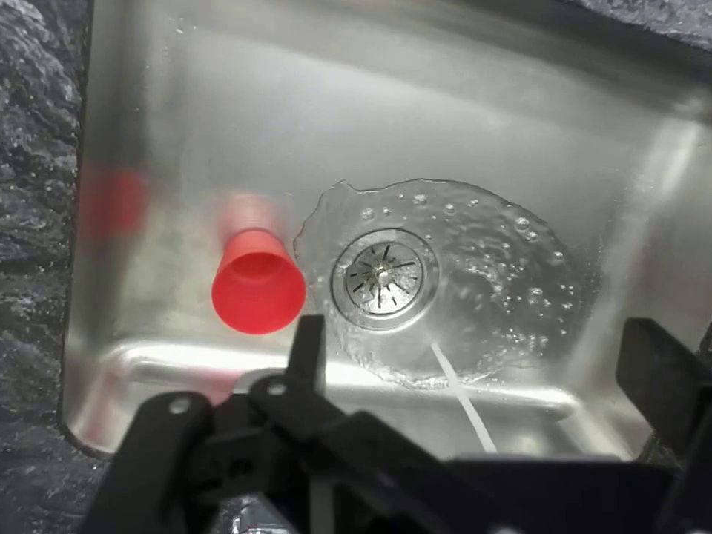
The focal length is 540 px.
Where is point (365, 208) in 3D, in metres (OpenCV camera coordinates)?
(0.009, -0.057, 0.522)

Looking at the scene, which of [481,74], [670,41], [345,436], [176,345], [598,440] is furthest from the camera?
[598,440]

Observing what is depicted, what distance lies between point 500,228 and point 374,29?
229 mm

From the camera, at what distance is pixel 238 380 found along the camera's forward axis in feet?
1.784

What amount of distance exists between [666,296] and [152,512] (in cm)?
57.9

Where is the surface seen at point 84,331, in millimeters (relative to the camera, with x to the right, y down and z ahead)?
(-221, 53, 452)

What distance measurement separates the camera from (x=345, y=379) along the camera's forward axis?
22.99 inches

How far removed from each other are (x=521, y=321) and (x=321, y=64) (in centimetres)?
34.5

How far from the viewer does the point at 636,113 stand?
1.714 ft

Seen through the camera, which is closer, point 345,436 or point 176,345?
point 345,436

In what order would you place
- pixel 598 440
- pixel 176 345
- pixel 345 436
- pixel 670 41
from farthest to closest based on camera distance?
pixel 598 440
pixel 176 345
pixel 670 41
pixel 345 436

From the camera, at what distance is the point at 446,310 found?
581mm

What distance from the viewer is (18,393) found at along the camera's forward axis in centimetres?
38.6

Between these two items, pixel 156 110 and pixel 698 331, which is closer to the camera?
pixel 156 110

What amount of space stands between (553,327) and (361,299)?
0.227 m

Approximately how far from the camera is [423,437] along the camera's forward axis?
562 mm

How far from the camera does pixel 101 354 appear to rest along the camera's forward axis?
50.3 centimetres

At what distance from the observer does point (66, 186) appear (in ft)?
1.094

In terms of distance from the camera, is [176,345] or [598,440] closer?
[176,345]

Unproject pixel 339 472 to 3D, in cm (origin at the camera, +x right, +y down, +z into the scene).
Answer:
(-0.3, 3.4, 8.9)

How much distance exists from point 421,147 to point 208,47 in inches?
7.92

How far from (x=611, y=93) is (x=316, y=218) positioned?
0.303m

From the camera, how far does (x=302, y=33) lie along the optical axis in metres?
0.450
